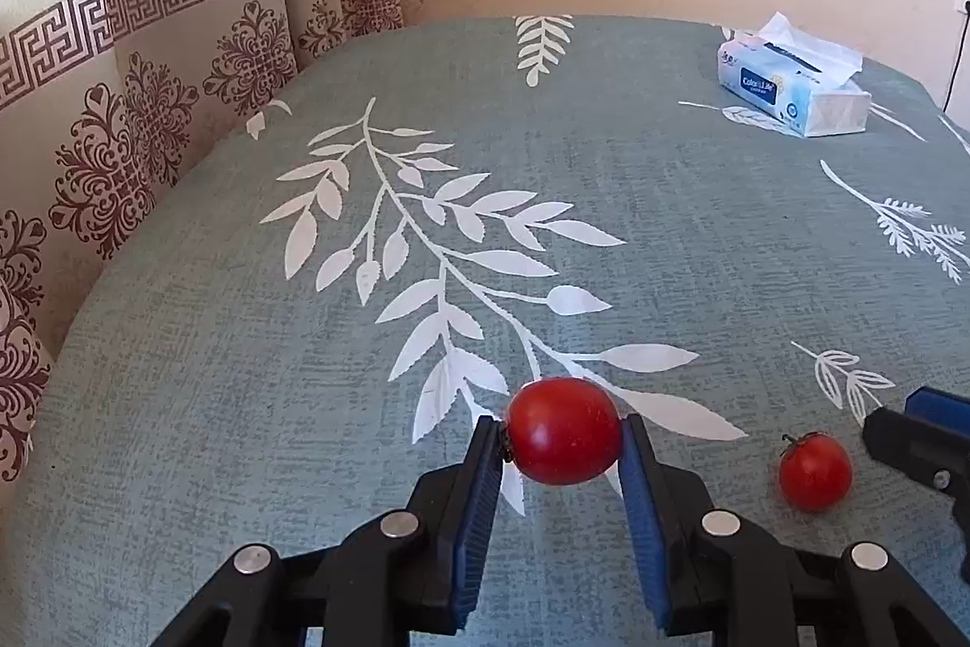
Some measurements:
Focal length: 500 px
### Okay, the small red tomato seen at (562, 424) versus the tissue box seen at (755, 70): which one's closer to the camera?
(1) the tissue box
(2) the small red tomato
(2) the small red tomato

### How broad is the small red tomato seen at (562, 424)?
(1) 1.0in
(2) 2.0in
(1) 1.0in

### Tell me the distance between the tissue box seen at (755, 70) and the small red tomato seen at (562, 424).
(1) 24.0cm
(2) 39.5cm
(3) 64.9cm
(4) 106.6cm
(2) 39.5cm

